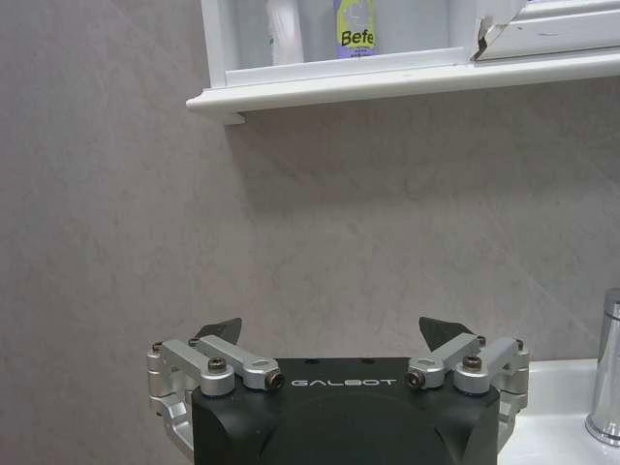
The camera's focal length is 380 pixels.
point (306, 108) depth estimate ... 50.9 centimetres
viewer distance to point (376, 336) ... 55.7 centimetres
farther one between point (444, 98) and point (35, 425) ... Point (35, 425)
point (444, 98)–point (481, 226) distance ... 17.8 centimetres
point-to-point distance point (376, 336)–point (280, 254) ... 18.5 centimetres
